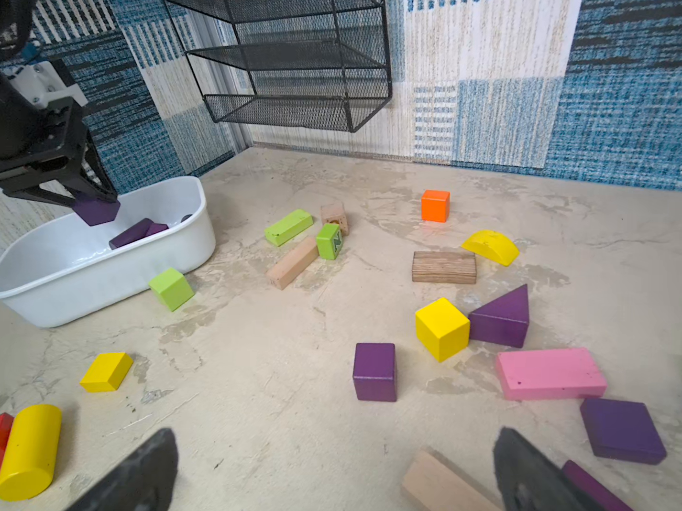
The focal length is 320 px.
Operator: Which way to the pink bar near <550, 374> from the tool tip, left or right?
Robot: Right.
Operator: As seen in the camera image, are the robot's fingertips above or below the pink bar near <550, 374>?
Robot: Below.
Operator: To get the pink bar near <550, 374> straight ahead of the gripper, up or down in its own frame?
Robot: Down.
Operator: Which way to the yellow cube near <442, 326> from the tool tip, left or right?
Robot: Right.
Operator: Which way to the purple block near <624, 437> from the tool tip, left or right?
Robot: Right.
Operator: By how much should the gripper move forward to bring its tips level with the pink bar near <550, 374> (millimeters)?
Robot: 107 millimeters.
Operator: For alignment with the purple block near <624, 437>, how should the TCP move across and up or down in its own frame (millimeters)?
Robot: 166 millimeters right, then 78 millimeters down.
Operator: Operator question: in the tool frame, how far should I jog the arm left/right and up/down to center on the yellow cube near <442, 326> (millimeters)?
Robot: 80 millimeters right, then 59 millimeters down.
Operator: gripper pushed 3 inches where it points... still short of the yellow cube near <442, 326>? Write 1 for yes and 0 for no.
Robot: 1
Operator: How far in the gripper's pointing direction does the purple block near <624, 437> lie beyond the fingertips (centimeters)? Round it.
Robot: 7 centimeters.
